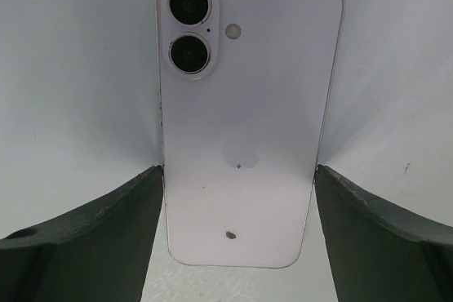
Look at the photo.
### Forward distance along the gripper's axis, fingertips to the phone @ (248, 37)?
1.0 inches.

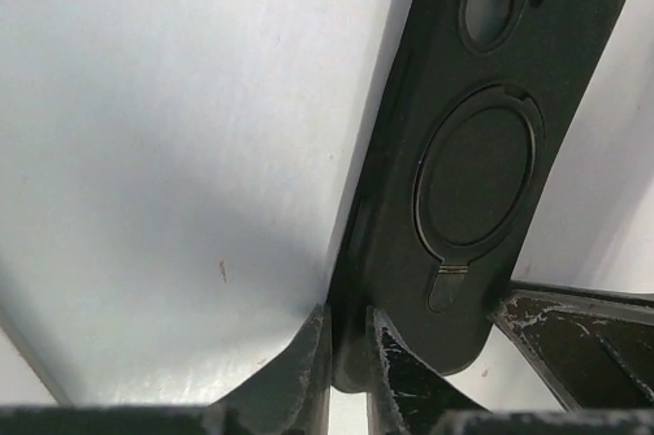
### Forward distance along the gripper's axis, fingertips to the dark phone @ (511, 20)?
1.9 inches.

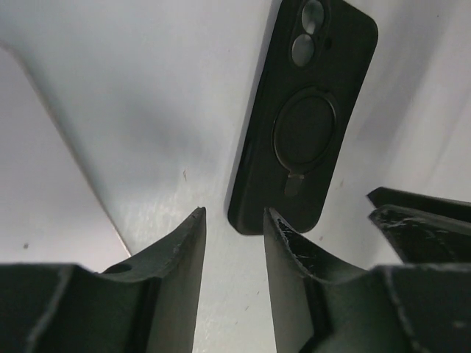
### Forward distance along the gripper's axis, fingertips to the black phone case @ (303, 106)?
2.3 inches.

